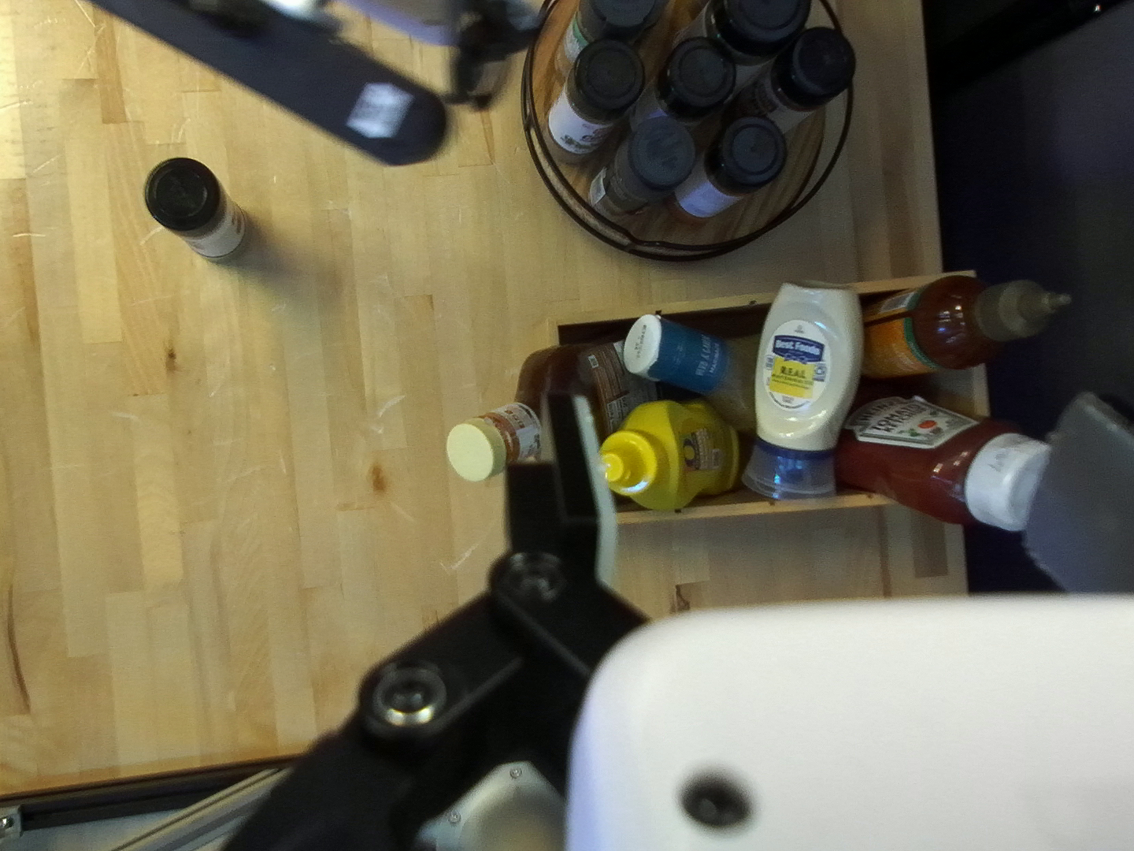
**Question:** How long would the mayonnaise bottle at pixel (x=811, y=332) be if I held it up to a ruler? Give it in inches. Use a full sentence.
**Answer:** The object referred to as the mayonnaise bottle at pixel (x=811, y=332) is roughly 5.4 in long.

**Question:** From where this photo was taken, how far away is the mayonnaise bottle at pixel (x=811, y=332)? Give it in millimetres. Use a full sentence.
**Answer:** The mayonnaise bottle at pixel (x=811, y=332) is at a depth of 508 mm.

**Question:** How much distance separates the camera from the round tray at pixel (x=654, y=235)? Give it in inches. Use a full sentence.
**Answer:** Along the camera's viewing axis, the round tray at pixel (x=654, y=235) is 24.2 in out.

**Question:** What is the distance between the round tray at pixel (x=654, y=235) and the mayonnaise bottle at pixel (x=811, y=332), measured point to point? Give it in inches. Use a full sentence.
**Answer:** The Euclidean distance from the round tray at pixel (x=654, y=235) to the mayonnaise bottle at pixel (x=811, y=332) measures 6.1 in.

